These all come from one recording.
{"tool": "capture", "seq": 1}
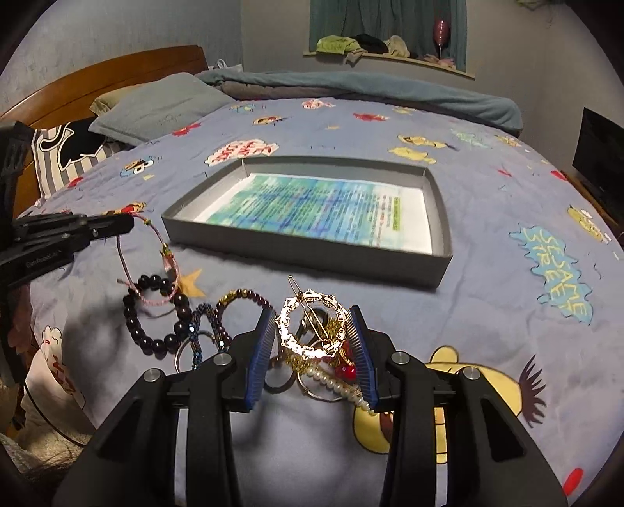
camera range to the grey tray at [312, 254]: 7.6 inches
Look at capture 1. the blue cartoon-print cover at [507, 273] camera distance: 7.3 inches
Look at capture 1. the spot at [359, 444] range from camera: 4.5 inches
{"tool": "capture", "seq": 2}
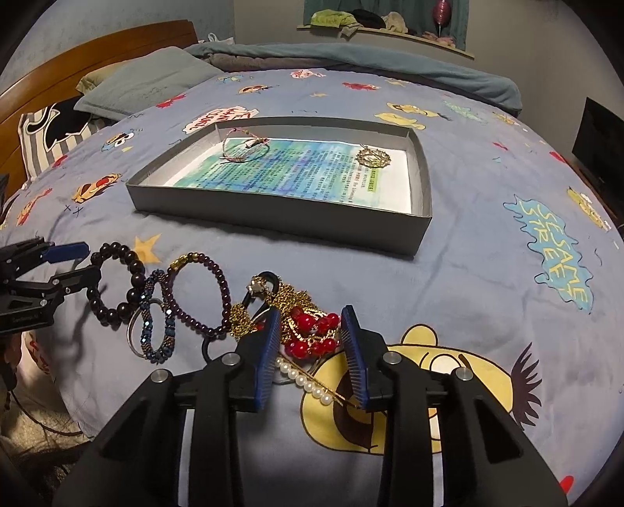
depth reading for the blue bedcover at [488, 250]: 6.4 inches
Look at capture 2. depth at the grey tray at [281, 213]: 6.4 inches
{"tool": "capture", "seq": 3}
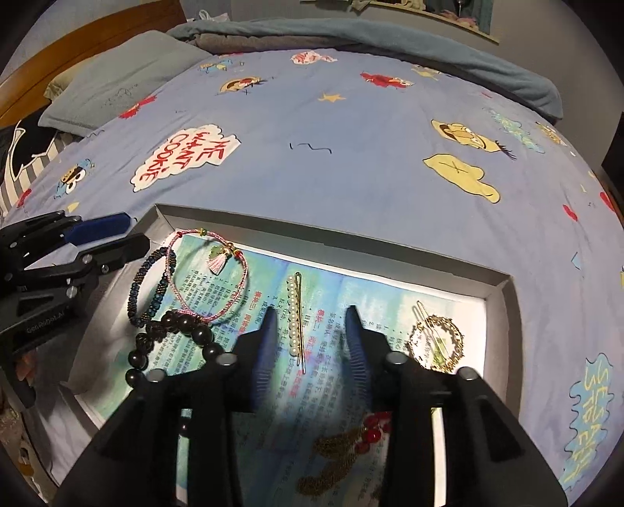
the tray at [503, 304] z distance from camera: 4.7 inches
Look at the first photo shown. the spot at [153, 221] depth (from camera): 11.7 inches
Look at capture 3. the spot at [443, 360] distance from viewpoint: 4.9 inches
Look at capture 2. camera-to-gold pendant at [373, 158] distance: 10.2 inches
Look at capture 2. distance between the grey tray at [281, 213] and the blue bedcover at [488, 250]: 6.8 inches
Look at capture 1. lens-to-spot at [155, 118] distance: 26.6 inches
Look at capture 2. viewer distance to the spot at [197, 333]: 5.5 inches
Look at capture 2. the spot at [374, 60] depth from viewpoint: 31.9 inches
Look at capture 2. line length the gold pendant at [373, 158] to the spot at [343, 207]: 6.0 inches
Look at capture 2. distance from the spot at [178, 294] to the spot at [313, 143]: 9.8 inches
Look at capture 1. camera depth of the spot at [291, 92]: 39.6 inches
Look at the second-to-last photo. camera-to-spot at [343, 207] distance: 5.7 inches
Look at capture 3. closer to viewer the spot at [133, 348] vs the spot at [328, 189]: the spot at [133, 348]
